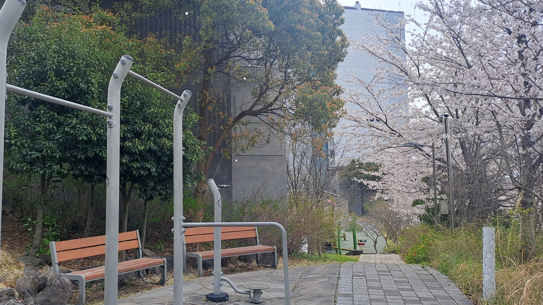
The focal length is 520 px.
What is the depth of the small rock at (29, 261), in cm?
750.0
